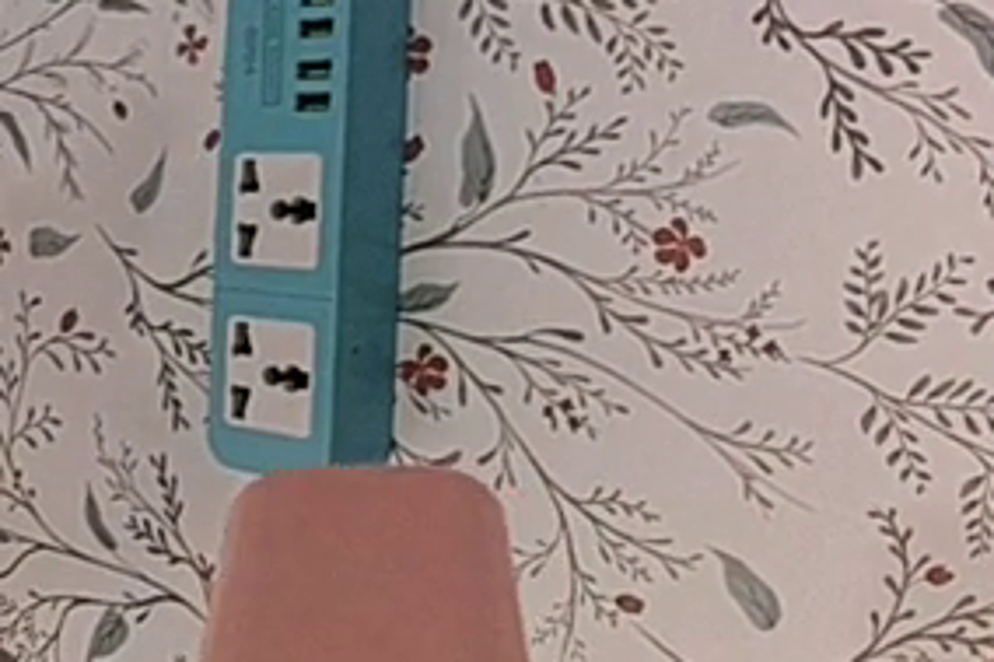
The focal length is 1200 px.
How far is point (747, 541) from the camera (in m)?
0.290
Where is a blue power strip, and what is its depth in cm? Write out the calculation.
Pixel: (320, 19)
Edge pixels: (220, 207), (402, 214)
Size in pixels = √((402 - 220)² + (214 - 207)²) = 182 px
Real size ≈ 5.6 cm
Depth = focal length · real size / size in pixels = 1200 · 5.6 / 182 = 36.9 cm
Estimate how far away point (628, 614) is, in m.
0.308
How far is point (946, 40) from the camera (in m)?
0.269
